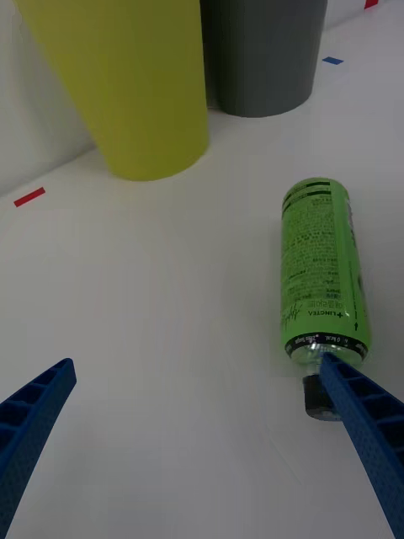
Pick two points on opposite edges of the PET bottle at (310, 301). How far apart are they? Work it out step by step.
True size ≈ 6.0 cm
Endpoints: (280, 306), (363, 293)
Size in pixels = √((363 - 280)² + (306 - 293)²) = 84 px
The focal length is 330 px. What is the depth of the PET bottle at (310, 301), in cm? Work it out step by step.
Depth = focal length · true size / size in pixels = 330 · 6.0 / 84 = 23.6 cm
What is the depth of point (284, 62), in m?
0.457
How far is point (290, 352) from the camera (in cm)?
23.8
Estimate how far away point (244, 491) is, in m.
0.215
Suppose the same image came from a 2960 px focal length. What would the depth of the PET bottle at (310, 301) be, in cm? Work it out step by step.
Depth = focal length · true size / size in pixels = 2960 · 6.0 / 84 = 211.4 cm
